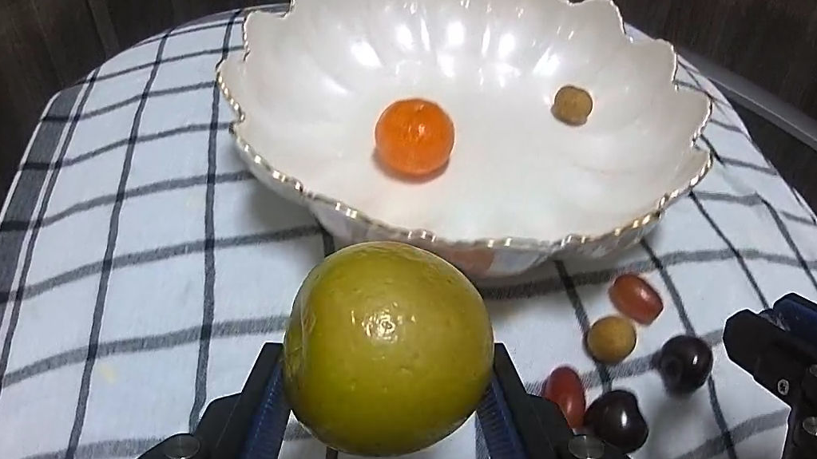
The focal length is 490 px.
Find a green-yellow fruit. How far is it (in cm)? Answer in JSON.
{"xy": [390, 341], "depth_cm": 8.7}
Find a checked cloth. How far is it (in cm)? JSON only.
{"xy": [141, 268], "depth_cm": 24.1}
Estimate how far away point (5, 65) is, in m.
0.38
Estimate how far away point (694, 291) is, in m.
0.23
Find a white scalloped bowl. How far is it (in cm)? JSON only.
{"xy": [528, 189], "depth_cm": 27.4}
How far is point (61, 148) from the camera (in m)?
0.30
